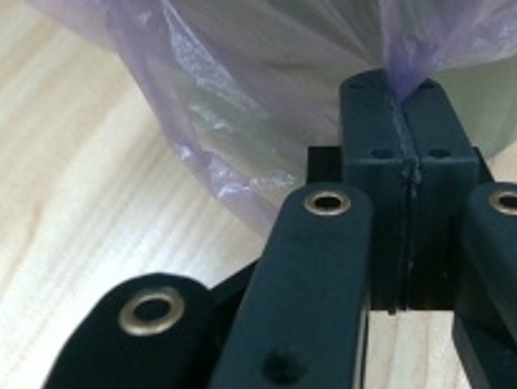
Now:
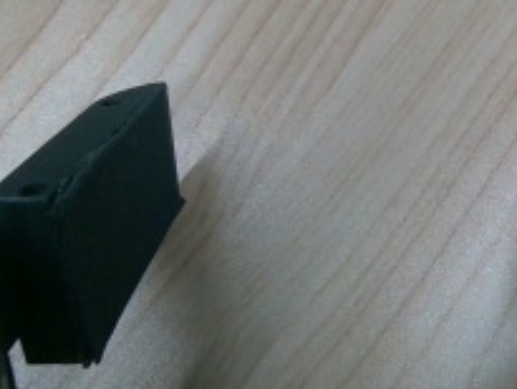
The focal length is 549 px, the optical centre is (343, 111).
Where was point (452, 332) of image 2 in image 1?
out of view
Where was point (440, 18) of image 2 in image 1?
out of view
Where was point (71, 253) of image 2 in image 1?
on the gripper
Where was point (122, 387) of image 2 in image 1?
out of view
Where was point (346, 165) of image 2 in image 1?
out of view
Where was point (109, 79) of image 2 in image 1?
out of view
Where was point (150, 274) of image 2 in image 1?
out of view
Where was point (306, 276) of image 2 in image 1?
out of view
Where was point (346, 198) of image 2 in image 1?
out of view
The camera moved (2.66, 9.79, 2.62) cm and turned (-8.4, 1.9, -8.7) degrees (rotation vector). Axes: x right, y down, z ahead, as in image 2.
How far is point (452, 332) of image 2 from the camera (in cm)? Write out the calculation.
Match in image 1: out of view, so can't triangulate
Estimated depth: about 9.2 cm
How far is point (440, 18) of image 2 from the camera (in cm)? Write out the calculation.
Match in image 1: out of view, so can't triangulate
Estimated depth: about 12.0 cm
